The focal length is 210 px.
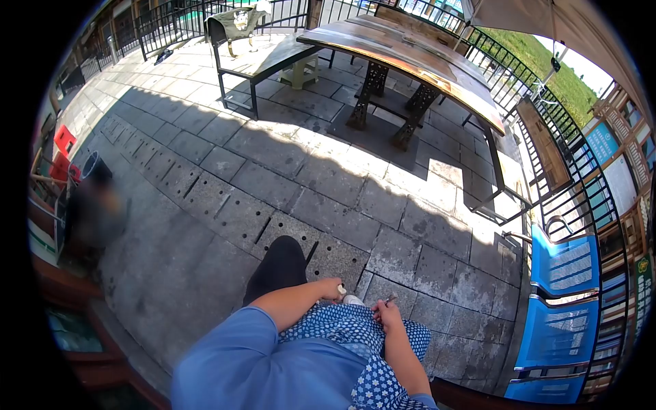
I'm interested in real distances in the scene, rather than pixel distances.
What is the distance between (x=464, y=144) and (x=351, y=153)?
4.938ft

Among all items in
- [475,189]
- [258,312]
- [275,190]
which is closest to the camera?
[258,312]

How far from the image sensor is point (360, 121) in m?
1.556

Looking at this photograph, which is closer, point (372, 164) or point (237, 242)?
point (237, 242)

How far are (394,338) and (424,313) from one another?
32.31 inches

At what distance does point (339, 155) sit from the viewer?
1.494 meters

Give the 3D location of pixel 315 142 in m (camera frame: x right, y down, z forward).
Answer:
(-0.235, -0.494, 1.498)

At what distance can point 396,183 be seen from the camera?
1503mm

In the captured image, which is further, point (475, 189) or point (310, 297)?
point (475, 189)

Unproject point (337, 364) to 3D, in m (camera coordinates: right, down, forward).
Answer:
(-0.014, 0.235, 0.254)

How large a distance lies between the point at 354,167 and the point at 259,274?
3.511 feet

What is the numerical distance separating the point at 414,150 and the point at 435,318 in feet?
4.453

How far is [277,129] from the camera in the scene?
1.475m

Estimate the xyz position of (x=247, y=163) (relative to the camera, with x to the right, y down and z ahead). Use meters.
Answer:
(-0.673, -0.312, 1.287)

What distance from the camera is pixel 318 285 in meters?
0.563

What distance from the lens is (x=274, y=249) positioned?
0.651 m

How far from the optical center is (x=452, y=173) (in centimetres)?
178.4

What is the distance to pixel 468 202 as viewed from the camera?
1.693 meters

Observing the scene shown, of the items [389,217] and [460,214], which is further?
[460,214]

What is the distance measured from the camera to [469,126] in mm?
2445

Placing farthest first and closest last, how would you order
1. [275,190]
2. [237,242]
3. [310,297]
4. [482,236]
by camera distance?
[482,236]
[275,190]
[237,242]
[310,297]

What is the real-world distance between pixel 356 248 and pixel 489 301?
1290 millimetres

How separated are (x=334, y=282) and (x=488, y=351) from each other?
1.669 metres
